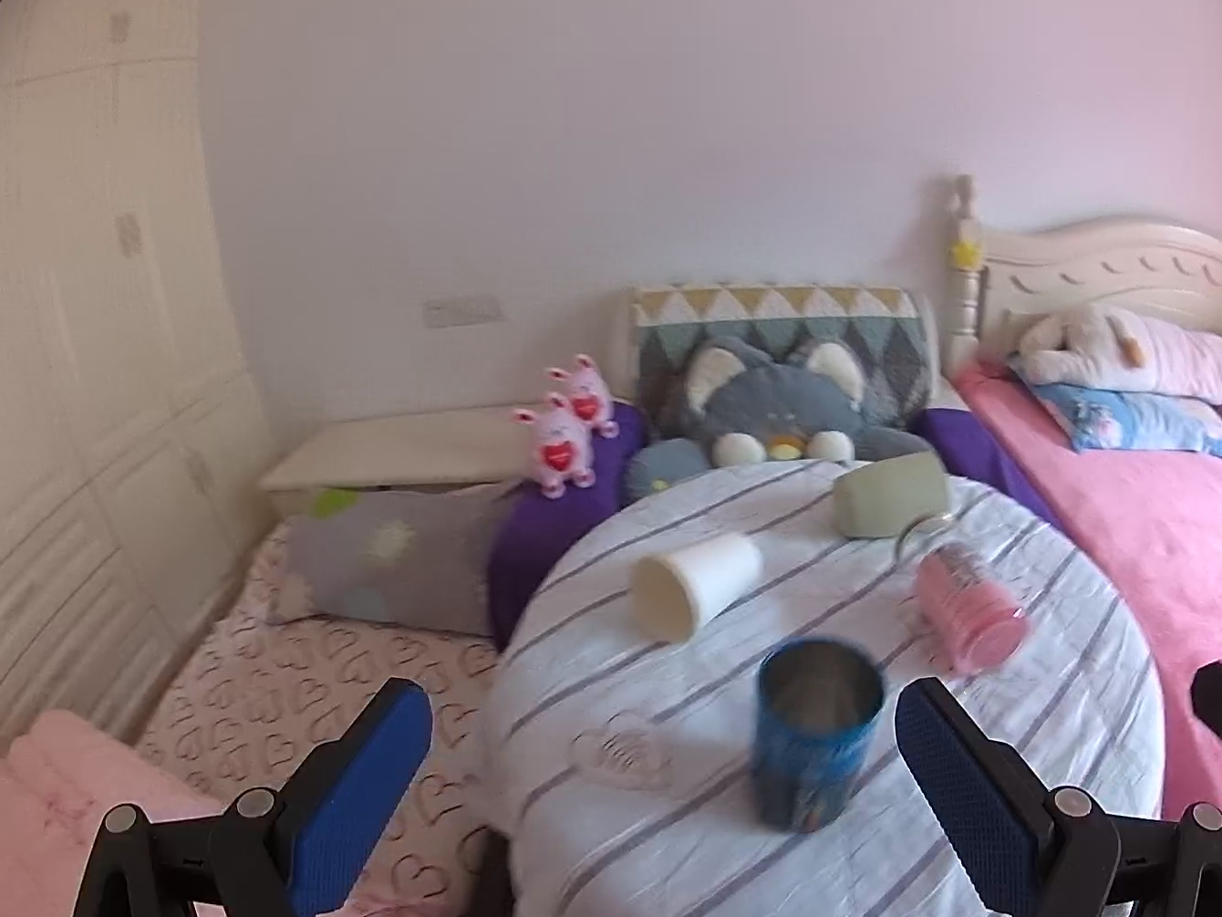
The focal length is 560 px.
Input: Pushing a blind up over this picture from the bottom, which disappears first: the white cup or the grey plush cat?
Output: the white cup
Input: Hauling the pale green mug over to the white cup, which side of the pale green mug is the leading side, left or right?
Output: left
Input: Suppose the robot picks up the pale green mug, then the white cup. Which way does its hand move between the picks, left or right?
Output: left
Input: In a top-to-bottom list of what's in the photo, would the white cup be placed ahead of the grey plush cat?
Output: no
